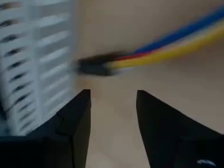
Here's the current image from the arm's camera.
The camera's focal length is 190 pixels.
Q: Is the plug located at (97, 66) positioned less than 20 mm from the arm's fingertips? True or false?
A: false
